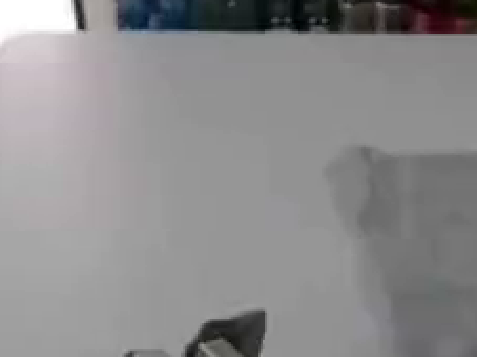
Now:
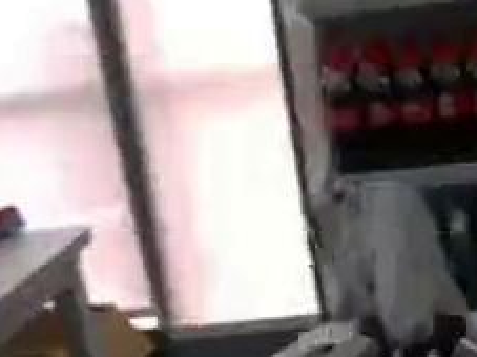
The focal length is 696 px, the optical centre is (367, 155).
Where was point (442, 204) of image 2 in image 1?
out of view
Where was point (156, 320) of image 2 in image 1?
out of view
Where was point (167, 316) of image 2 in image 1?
out of view
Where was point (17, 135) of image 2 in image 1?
out of view
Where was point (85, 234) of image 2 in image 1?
out of view
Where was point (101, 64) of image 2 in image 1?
out of view
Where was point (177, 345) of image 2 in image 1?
out of view
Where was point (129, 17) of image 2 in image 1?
out of view
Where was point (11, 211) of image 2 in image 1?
out of view
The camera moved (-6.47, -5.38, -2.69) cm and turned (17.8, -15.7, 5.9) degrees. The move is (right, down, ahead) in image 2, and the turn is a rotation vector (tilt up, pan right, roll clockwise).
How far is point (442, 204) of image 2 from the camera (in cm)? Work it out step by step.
Same point in image 1: out of view, so can't triangulate
Estimated depth ≈ 154.6 cm
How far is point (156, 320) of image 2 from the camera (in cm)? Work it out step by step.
Same point in image 1: out of view, so can't triangulate
Estimated depth ≈ 219.4 cm
